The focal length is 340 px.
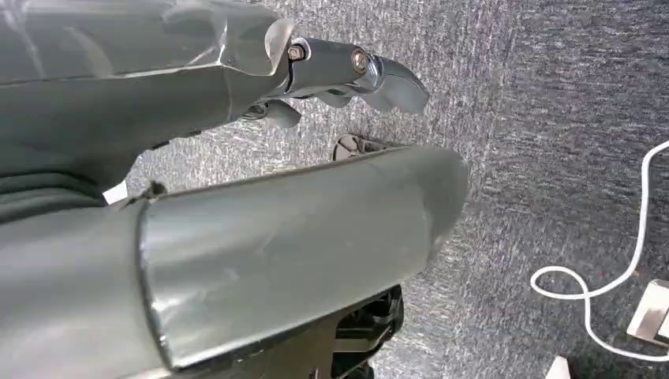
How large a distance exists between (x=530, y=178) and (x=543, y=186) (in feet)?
0.083

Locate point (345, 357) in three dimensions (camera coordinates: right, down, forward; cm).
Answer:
(1.0, 13.9, 28.6)

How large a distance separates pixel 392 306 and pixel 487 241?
429mm

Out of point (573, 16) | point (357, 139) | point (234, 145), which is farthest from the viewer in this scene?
point (234, 145)

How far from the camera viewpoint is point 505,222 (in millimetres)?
621

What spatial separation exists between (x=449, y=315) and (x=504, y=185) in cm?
31.6

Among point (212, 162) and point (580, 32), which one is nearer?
point (580, 32)

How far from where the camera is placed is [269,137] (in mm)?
825

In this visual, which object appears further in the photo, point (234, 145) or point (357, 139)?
point (234, 145)

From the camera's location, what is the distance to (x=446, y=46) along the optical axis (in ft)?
1.895

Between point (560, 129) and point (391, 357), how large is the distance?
638 millimetres

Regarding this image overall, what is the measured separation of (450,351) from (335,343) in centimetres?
61.3

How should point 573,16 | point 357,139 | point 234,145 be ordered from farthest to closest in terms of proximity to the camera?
point 234,145
point 357,139
point 573,16

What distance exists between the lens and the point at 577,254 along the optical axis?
57.9 cm

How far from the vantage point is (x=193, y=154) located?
97.1 cm

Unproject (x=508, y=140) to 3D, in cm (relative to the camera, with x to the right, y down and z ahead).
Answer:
(29.5, -8.7, 57.6)

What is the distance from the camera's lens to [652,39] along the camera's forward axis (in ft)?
1.490

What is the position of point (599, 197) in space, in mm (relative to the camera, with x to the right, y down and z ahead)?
(423, 10, 538)

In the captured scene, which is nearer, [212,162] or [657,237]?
[657,237]

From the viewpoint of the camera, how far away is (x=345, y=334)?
0.275 m

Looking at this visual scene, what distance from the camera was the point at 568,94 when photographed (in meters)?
0.516

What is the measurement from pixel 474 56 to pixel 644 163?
29.3 centimetres

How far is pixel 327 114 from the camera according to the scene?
0.728m
